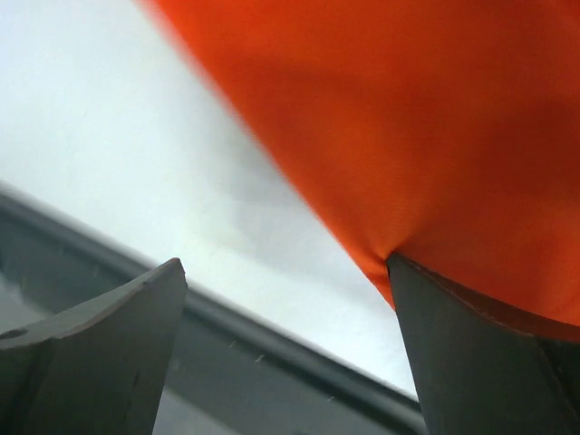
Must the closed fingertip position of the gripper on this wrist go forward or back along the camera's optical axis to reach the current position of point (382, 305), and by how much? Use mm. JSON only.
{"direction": "forward", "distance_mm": 25}

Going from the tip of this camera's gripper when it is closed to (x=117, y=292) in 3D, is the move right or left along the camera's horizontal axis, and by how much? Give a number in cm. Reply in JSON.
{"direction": "left", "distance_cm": 4.9}

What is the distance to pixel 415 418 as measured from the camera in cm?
20.5

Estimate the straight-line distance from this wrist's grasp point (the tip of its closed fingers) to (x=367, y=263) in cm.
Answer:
3.9

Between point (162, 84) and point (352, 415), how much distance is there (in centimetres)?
22.5

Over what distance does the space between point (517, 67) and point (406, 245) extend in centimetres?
7.3

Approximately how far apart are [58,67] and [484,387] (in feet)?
0.749

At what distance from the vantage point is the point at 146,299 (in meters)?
0.108

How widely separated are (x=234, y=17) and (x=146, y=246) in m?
0.156

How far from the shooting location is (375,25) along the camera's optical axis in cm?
11.6

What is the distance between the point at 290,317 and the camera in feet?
0.683

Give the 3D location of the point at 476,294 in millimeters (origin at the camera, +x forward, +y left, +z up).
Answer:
(96, -52, -21)

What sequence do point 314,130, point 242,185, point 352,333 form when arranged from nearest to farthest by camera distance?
point 314,130 < point 242,185 < point 352,333

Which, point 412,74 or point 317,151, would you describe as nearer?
point 412,74

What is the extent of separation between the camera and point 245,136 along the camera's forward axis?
0.514 ft

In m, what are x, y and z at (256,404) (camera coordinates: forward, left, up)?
(0.277, 0.026, -0.146)

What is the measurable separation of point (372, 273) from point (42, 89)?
206 mm

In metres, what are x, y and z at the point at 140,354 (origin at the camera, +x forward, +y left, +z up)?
(0.103, 0.043, -0.040)

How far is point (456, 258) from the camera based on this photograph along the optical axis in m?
0.142

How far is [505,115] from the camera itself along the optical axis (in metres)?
0.116

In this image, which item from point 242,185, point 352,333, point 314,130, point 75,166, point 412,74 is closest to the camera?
point 412,74

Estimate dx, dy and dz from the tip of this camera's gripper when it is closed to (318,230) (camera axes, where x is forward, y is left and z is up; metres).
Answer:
(0.016, -0.015, 0.012)

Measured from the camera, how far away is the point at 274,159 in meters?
0.156

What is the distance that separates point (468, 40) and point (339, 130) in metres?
0.050

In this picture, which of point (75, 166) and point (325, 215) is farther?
point (75, 166)

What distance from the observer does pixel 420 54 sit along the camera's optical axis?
11.6 centimetres
